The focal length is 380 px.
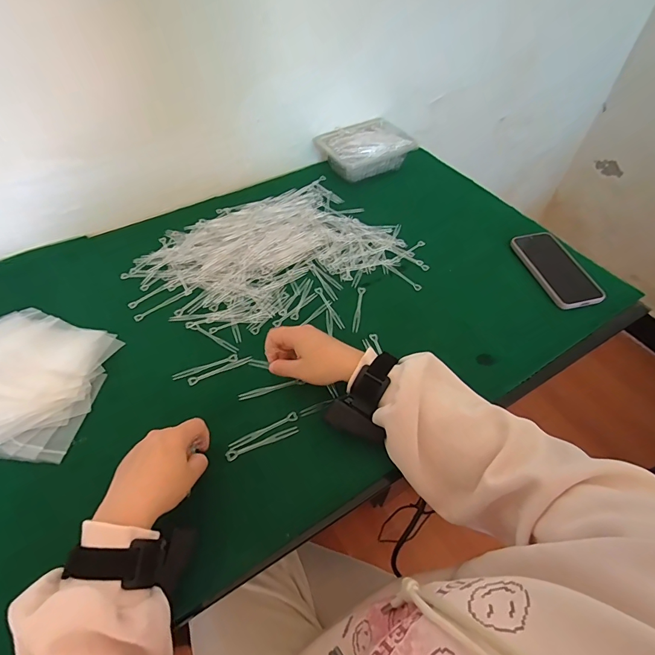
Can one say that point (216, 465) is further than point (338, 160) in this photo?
No

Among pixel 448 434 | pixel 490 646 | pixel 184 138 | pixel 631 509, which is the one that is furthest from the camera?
pixel 184 138

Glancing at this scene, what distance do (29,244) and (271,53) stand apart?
51.1 cm

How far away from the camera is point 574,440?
4.189 ft

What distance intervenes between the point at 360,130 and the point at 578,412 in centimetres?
114.0

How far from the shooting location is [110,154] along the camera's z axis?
625mm

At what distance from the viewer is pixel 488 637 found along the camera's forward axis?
230 millimetres

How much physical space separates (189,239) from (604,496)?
0.631 metres

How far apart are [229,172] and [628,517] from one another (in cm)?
74.4

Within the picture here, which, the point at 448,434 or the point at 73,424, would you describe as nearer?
the point at 448,434

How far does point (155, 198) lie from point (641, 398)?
1.531 meters

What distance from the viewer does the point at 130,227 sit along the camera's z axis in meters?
0.710

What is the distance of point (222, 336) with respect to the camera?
1.800ft

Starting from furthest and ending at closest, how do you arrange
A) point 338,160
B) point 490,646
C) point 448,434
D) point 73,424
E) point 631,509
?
point 338,160 > point 73,424 > point 448,434 > point 631,509 > point 490,646

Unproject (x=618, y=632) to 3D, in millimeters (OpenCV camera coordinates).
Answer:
(157, 164, 207)

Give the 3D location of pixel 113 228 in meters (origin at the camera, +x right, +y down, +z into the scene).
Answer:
(-0.382, -0.177, 0.687)

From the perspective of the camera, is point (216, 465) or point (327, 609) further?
point (327, 609)

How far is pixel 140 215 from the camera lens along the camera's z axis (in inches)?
27.60

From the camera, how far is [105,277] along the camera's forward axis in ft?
2.010

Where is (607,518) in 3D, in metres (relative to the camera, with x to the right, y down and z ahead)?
(0.204, 0.139, 0.280)

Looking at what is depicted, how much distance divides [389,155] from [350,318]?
0.379m

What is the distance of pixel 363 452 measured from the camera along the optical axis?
50.7 centimetres

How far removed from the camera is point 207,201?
0.745m
